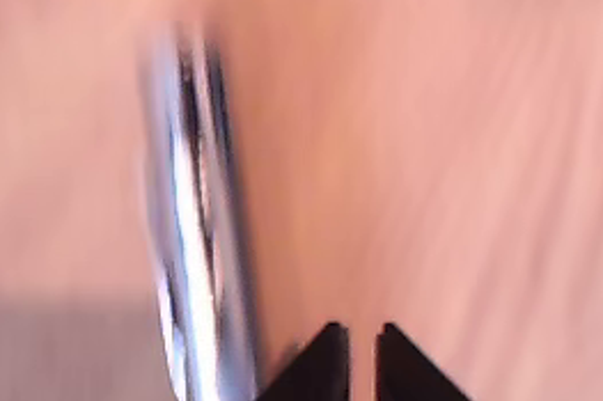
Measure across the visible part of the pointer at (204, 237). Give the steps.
Actual span ~ 1.9 cm
Edges: (153, 243), (247, 233)
Span in the image = sqrt((247 - 153)**2 + (243 - 233)**2) = 95 px
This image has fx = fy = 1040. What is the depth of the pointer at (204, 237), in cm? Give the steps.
Distance from the camera = focal length * actual span / span in the image = 1040 * 1.9 / 95 = 20.8 cm
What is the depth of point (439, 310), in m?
0.23
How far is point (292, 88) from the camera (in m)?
0.21
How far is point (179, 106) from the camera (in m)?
0.20
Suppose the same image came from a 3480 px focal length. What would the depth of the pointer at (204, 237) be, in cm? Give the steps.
Distance from the camera = focal length * actual span / span in the image = 3480 * 1.9 / 95 = 69.6 cm
